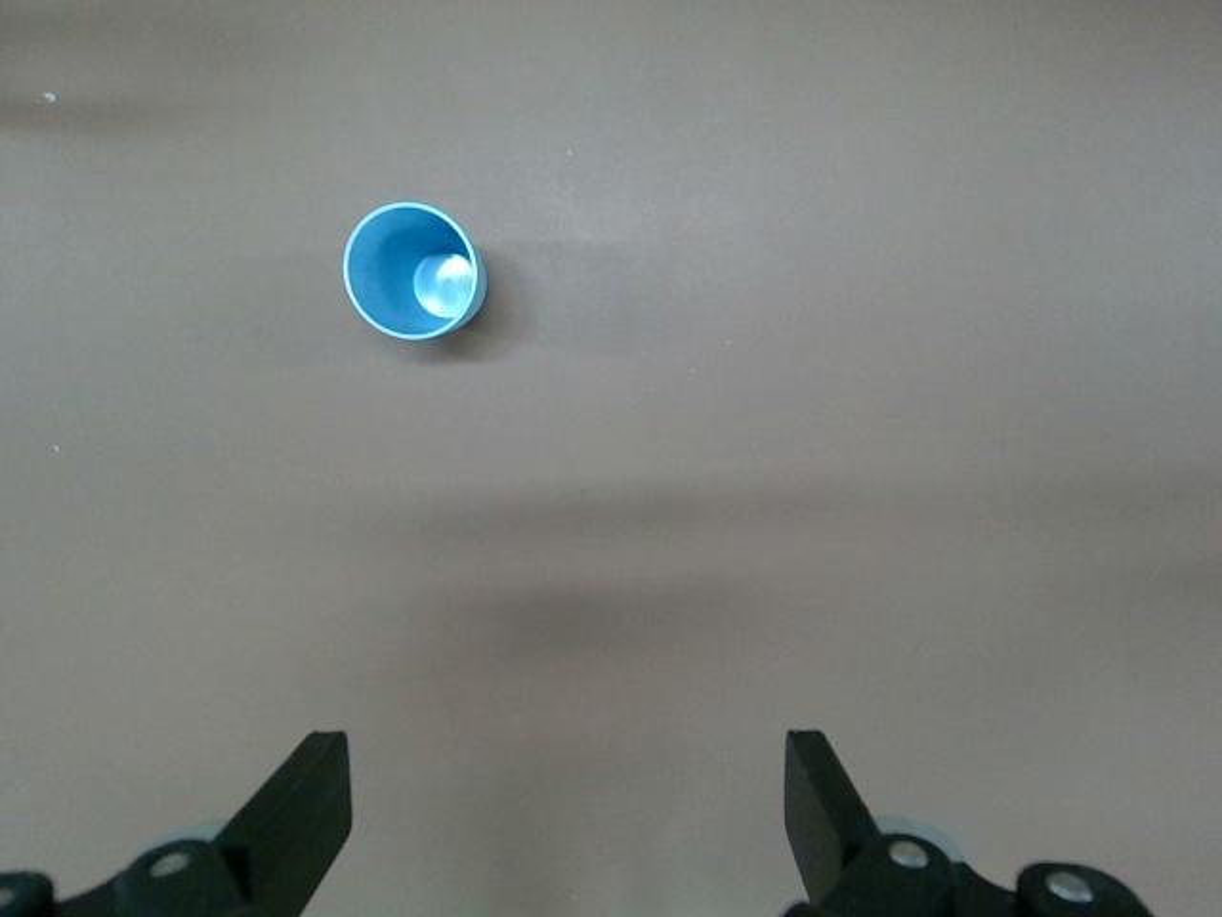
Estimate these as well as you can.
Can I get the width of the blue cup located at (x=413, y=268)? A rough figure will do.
Roughly 9 cm.

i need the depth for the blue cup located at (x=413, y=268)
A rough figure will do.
Around 52 cm.

